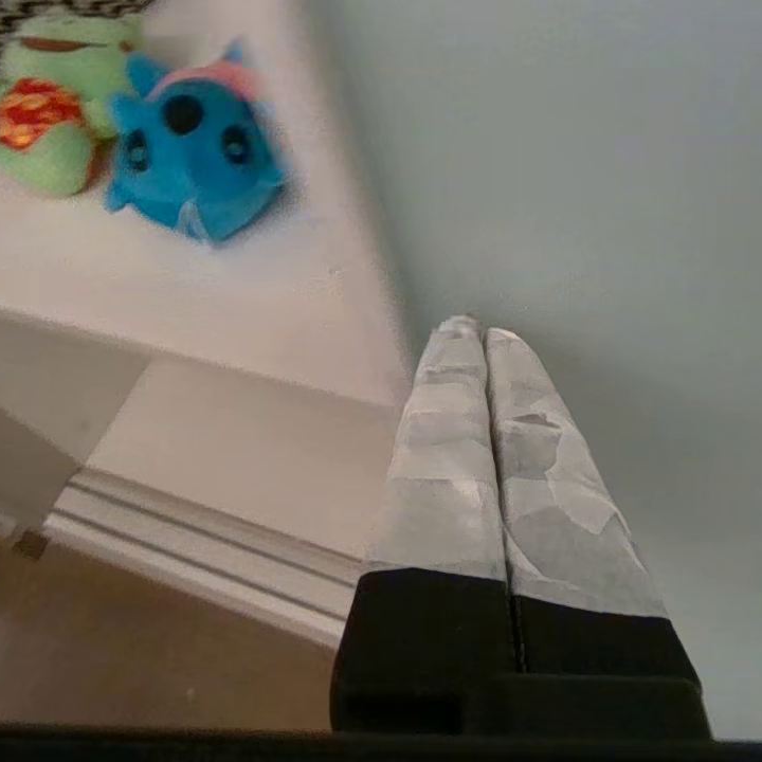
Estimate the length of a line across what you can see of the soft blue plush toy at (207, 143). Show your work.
Physical size ≈ 10.6 cm
Endpoints: (114, 154), (264, 137)
Size in the image = √((264 − 114)² + (154 − 137)²) = 151 px
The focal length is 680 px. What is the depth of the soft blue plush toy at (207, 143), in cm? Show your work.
Distance = focal length × physical size / size in the image = 680 × 10.6 / 151 = 47.7 cm
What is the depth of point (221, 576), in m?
0.89
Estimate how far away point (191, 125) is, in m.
0.48
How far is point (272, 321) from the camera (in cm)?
48.3
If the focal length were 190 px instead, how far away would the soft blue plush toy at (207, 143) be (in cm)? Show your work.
Distance = focal length × physical size / size in the image = 190 × 10.6 / 151 = 13.3 cm
